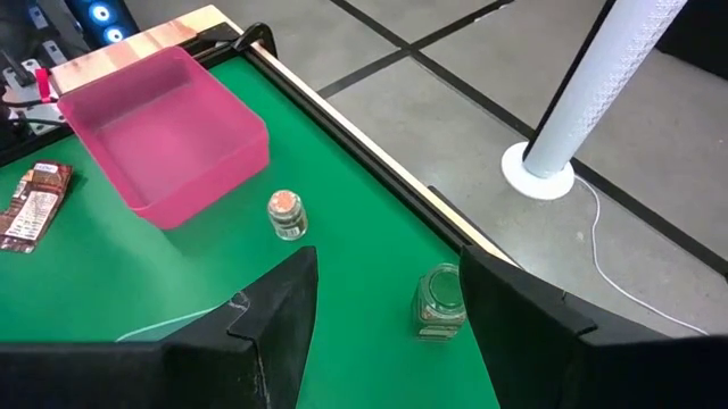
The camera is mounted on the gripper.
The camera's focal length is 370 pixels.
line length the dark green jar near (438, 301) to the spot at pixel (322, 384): 6 in.
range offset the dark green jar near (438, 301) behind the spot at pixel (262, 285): 9 in.
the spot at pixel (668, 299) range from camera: 50 in.
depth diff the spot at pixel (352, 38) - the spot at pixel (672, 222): 27 in.
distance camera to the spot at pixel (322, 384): 15 in.
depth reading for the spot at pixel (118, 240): 18 in.
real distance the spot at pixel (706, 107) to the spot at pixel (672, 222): 31 in.
